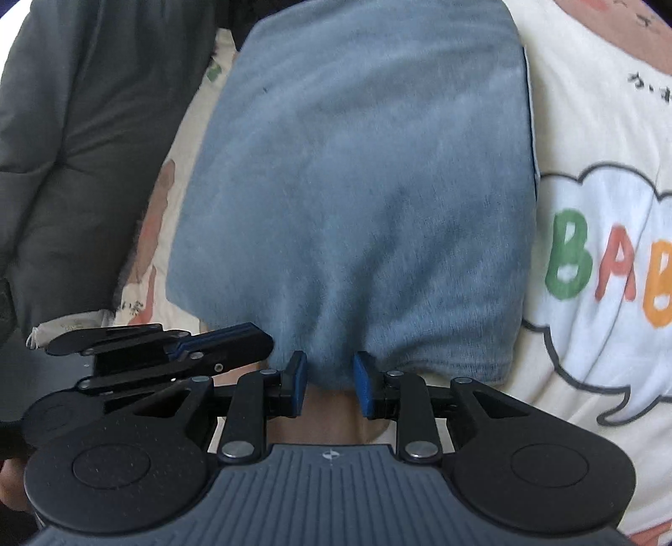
Euclidean distance the folded blue fleece cloth located at [357, 189] to the spot at [473, 92] (m)	0.10
lens-to-folded blue fleece cloth located at [357, 189] distance (m)	0.15
nearer to lens (the spot at [157, 168] / the spot at [473, 92])	spot at [473, 92]
the spot at [553, 119] ↔ the spot at [331, 232] distance (m)	0.16
3D distance between the spot at [392, 263] and the spot at [108, 115] (m)	0.50
nearer the camera, the spot at [108, 115] or the spot at [553, 119]	spot at [553, 119]
range the spot at [504, 160] to the spot at [157, 168] (m)	0.50
